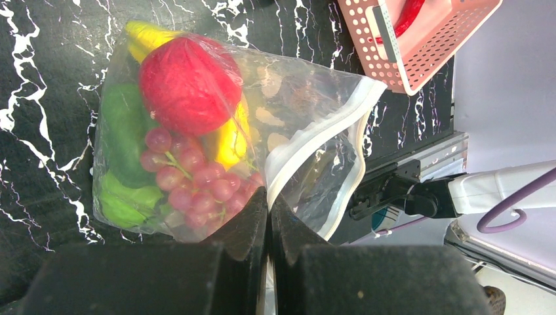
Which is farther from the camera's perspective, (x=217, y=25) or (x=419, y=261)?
(x=217, y=25)

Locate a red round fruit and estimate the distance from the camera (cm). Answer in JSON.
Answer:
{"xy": [191, 81], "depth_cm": 18.8}

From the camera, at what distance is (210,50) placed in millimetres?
196

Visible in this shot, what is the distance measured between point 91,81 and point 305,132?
0.891 feet

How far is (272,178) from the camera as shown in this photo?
0.375 feet

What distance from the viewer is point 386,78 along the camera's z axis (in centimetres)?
44.6

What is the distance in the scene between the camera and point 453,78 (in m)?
0.64

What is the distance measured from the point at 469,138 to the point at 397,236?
0.31 metres

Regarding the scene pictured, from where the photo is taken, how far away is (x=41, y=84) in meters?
0.27

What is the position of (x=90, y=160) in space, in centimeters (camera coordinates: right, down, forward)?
(-19.9, 0.0, 30.5)

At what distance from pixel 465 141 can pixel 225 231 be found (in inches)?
30.93

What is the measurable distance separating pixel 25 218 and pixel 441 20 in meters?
0.72

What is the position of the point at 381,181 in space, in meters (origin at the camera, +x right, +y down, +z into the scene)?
(0.213, 0.041, 0.555)

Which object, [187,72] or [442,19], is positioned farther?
[442,19]

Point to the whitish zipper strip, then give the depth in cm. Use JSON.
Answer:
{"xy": [315, 140], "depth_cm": 12.1}

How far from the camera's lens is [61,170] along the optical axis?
294 mm

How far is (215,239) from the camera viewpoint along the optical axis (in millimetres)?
81

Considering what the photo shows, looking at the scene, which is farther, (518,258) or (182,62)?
(518,258)

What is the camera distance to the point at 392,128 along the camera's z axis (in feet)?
1.81
